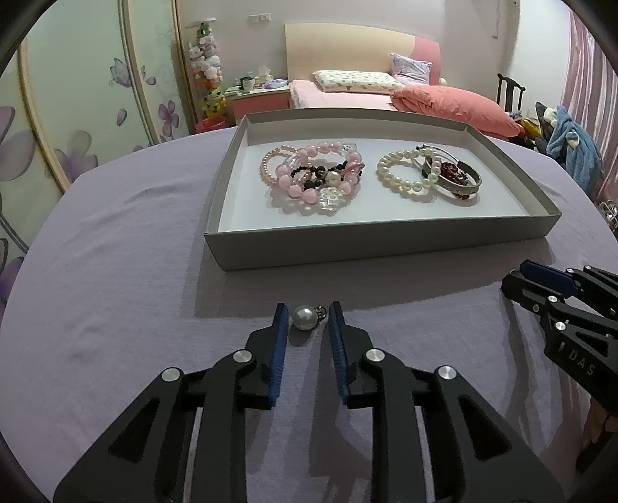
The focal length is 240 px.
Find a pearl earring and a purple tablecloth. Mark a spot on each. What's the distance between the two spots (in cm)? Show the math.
Pearl earring: pixel (304, 317), depth: about 11.6 cm
Purple tablecloth: pixel (116, 271), depth: about 14.5 cm
Difference in the image plane: about 15.3 cm
Depth difference = 14.5 - 11.6 = 2.9 cm
Total distance = sqrt(difference in the image plane^2 + depth difference^2) = sqrt(15.3^2 + 2.9^2) = 15.6 cm
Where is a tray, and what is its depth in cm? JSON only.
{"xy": [379, 248], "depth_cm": 13.8}
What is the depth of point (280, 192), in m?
0.19
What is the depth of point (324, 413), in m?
0.09
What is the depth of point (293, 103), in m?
1.41
